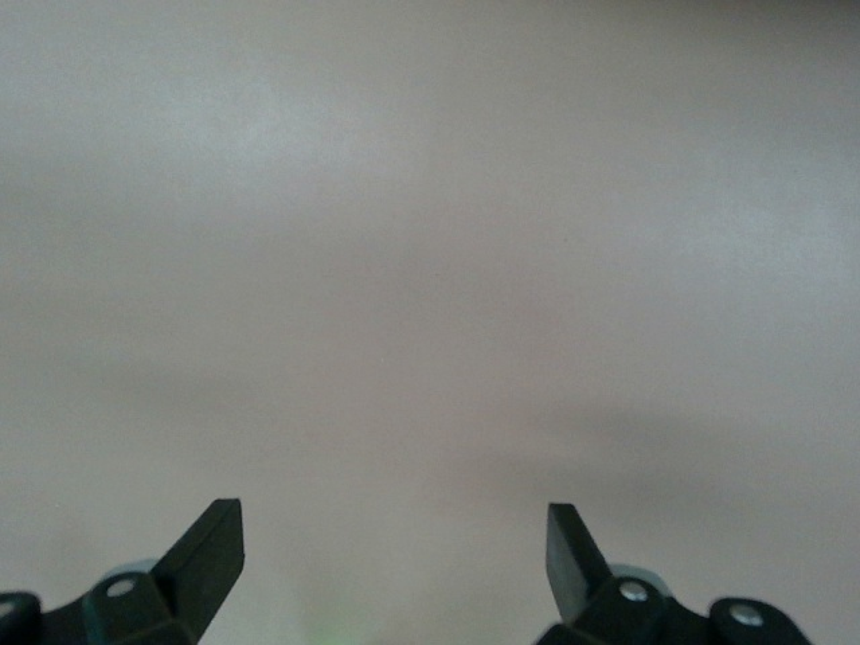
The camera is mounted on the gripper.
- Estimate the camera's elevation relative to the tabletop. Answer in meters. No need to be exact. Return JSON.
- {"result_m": 0.56}
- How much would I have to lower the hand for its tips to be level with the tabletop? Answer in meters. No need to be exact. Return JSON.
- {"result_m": 0.41}
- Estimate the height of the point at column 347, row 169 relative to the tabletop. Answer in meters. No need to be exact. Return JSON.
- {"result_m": 0.00}
